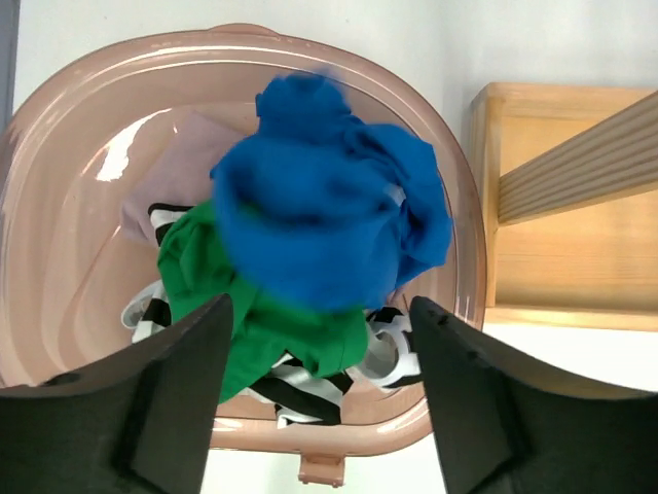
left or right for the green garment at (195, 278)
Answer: I'd say left.
